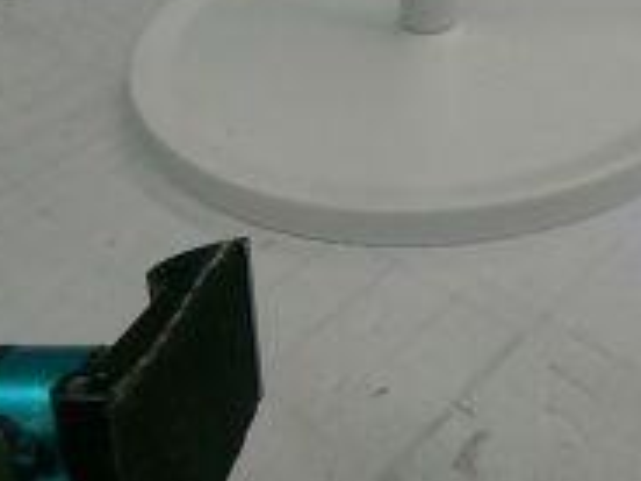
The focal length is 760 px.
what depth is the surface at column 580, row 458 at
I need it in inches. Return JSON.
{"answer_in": 5.7}
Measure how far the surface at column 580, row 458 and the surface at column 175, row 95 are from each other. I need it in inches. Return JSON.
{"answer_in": 6.6}
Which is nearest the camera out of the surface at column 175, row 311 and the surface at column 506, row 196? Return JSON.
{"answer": "surface at column 175, row 311"}
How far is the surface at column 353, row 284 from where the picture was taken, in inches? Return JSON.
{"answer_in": 7.6}
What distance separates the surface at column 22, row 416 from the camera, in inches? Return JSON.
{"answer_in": 3.0}
